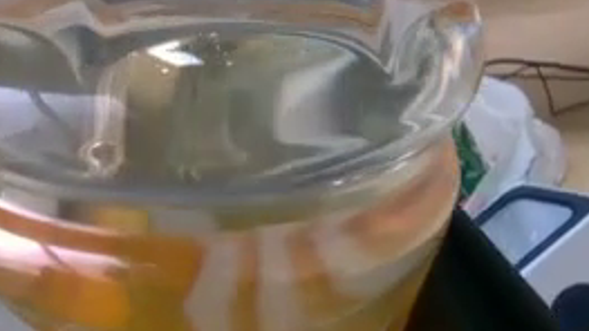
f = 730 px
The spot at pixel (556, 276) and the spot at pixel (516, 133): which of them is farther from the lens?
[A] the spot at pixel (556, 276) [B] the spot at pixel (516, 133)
B
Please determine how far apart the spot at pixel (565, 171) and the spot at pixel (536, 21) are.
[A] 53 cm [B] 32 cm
B
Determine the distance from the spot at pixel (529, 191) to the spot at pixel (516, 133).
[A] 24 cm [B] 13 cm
B
